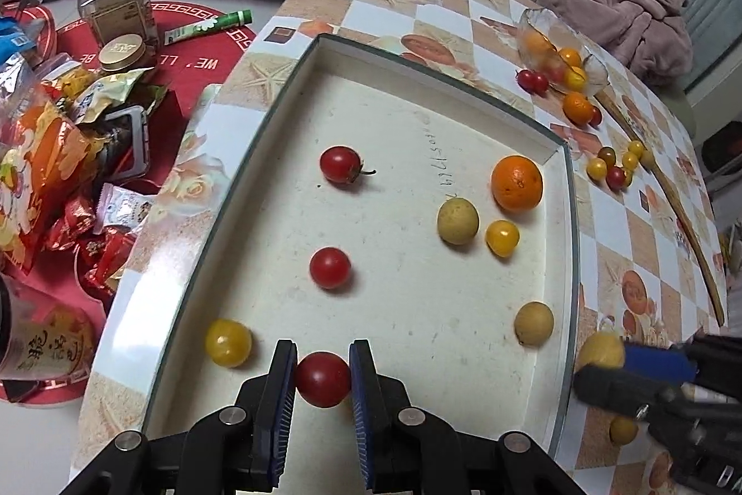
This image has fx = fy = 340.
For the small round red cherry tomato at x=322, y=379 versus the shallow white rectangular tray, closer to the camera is the small round red cherry tomato.
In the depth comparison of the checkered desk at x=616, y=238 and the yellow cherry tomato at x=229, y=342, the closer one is the yellow cherry tomato.
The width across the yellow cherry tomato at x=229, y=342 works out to 2.2 cm.
